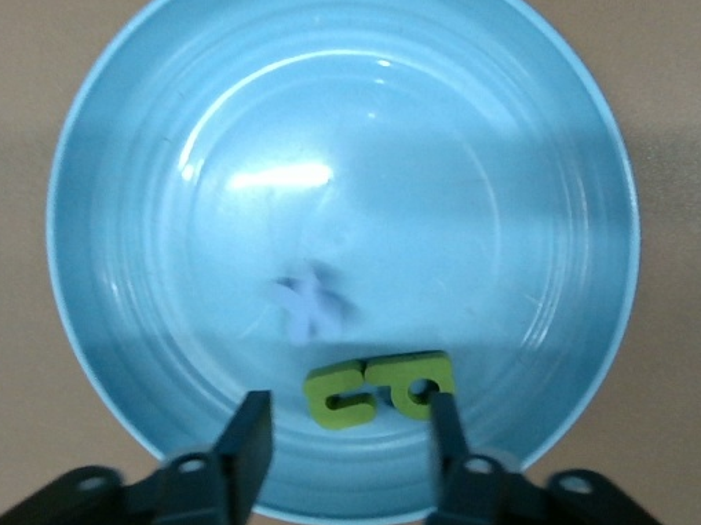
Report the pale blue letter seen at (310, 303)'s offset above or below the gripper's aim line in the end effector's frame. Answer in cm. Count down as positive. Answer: -3.4
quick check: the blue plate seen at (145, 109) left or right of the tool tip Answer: left
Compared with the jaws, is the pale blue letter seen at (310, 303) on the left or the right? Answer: left
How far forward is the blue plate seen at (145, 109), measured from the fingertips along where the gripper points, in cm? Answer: 3.0
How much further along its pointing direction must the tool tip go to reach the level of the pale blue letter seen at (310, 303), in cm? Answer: 3.9
